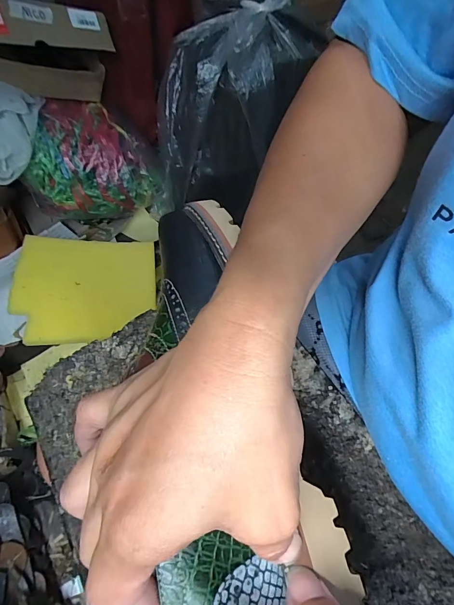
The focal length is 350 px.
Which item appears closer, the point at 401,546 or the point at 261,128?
the point at 401,546

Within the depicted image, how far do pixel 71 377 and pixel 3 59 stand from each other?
0.547m

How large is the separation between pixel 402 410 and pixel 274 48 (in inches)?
24.44

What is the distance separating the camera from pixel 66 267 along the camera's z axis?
700mm

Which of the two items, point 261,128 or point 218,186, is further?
point 218,186

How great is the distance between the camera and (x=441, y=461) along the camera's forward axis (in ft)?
0.676

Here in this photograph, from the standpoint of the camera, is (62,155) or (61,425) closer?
(61,425)

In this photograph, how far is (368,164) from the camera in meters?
0.207

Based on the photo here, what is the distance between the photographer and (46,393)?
328 mm

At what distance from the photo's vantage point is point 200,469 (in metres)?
0.123

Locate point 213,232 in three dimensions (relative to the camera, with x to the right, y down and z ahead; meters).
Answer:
(-0.009, -0.048, 0.241)

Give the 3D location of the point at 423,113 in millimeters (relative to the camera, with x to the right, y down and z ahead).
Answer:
(118, -114, 210)

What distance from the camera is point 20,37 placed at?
1.789 feet

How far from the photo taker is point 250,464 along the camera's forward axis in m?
0.126

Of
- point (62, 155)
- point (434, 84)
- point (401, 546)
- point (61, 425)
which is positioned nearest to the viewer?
point (434, 84)

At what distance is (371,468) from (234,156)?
2.103 feet

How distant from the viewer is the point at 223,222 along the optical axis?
246 mm

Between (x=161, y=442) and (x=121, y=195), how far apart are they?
712 millimetres

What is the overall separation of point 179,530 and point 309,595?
0.279ft

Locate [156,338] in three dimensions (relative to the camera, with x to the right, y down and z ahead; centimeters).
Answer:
(-4.3, 2.2, 21.5)

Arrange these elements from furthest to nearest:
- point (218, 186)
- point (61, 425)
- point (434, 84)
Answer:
1. point (218, 186)
2. point (61, 425)
3. point (434, 84)

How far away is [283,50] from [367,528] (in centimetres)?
69.6

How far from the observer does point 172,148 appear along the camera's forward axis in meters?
0.680
